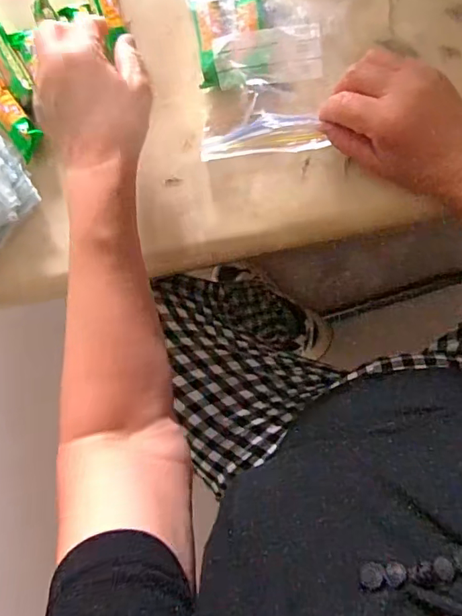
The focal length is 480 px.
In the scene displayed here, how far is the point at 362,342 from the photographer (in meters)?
0.810

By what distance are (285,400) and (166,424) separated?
0.167 metres

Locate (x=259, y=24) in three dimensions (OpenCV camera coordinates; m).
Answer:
(0.022, -0.223, 0.364)

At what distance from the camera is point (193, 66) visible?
0.398 metres

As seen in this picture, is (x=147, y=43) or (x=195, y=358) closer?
(x=147, y=43)

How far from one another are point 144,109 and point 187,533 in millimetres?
285

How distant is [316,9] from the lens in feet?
1.152

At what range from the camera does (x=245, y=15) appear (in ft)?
1.199

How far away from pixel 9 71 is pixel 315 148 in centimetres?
27.1

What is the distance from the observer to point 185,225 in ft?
1.341

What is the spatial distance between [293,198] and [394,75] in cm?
12.0

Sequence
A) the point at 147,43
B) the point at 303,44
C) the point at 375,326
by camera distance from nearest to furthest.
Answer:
the point at 303,44
the point at 147,43
the point at 375,326

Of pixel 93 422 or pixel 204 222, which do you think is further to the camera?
pixel 204 222

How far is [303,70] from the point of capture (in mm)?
370

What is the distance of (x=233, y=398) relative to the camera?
474 mm

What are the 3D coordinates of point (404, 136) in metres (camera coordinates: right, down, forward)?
(0.119, -0.117, 0.319)

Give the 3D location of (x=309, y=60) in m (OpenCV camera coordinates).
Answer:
(0.062, -0.194, 0.365)

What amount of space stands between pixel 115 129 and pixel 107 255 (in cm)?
8.5

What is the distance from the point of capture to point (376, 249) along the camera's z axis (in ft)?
2.645

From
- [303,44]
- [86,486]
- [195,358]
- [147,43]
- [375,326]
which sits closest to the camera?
[86,486]

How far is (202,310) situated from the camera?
1.648ft

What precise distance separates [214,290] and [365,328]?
37.1 cm

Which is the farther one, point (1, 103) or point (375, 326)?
point (375, 326)
